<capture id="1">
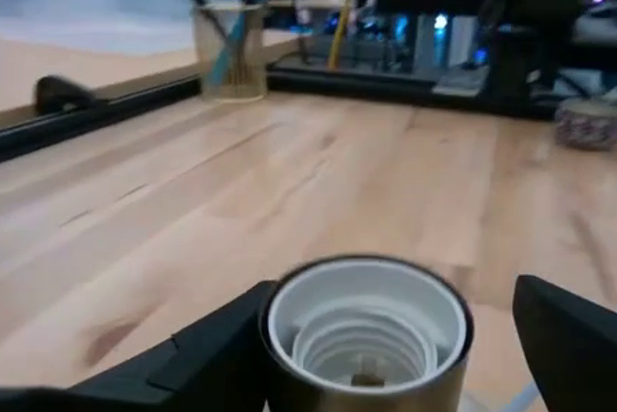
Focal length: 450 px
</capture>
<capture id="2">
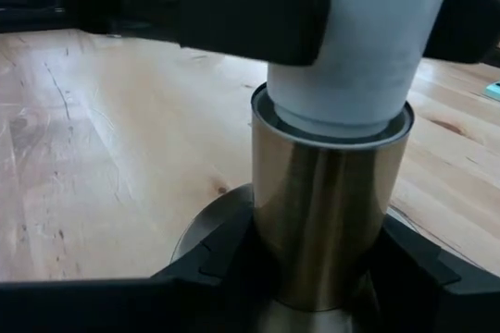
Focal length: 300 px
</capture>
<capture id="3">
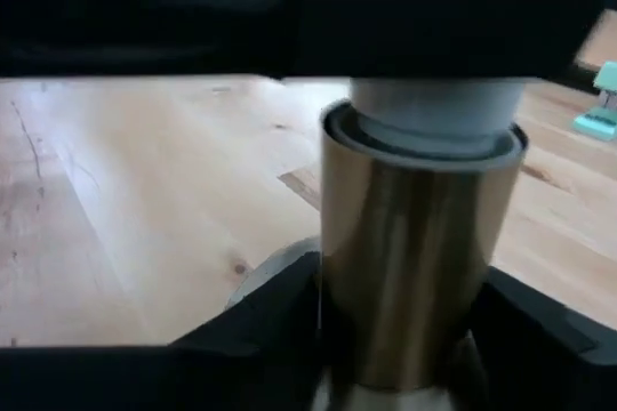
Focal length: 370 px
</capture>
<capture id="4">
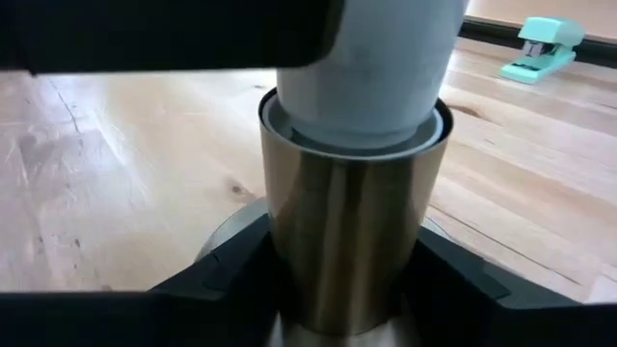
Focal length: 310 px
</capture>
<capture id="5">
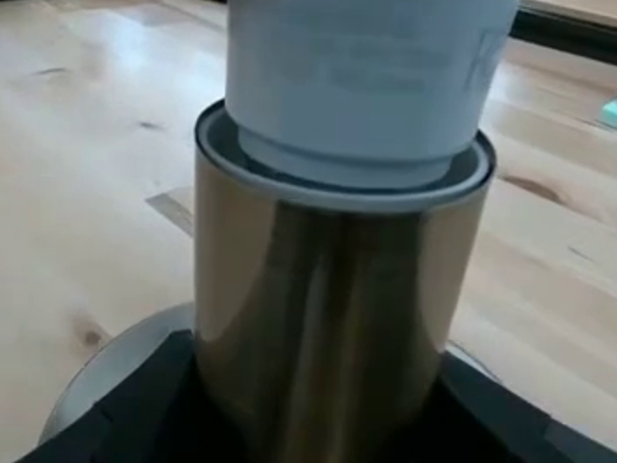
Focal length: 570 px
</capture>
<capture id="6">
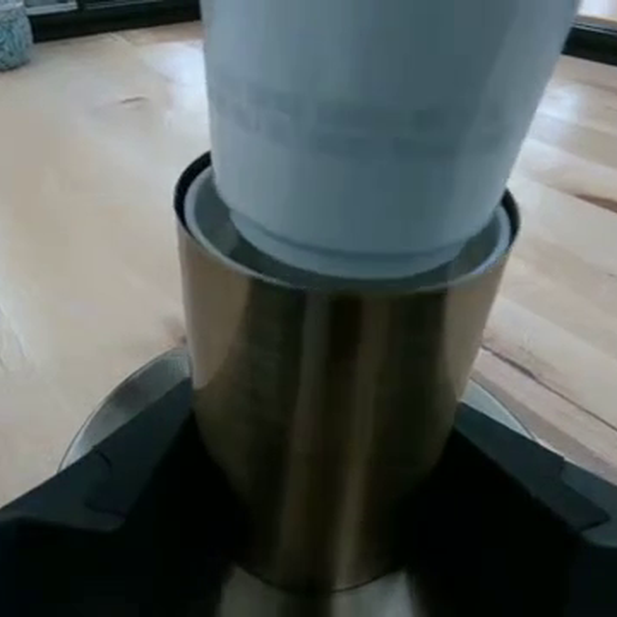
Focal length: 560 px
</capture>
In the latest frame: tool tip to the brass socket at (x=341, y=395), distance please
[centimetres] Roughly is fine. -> 5 cm
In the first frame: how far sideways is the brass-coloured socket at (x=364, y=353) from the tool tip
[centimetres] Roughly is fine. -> 1 cm to the left
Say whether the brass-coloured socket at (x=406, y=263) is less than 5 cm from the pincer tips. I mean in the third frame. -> yes
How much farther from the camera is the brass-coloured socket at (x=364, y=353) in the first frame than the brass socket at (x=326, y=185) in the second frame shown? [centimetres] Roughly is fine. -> 3 cm
